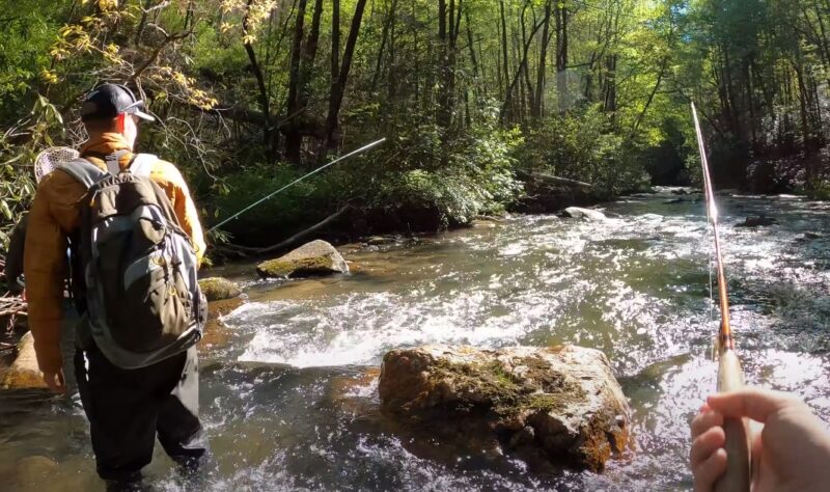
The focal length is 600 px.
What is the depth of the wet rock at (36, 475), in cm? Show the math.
Edge pixels: (17, 478), (60, 478)
Actual size ≈ 26.0 cm
Size in the image = 60 − 17 = 43 px
Distance from the camera = focal length × actual size / size in the image = 600 × 26.0 / 43 = 362.8 cm
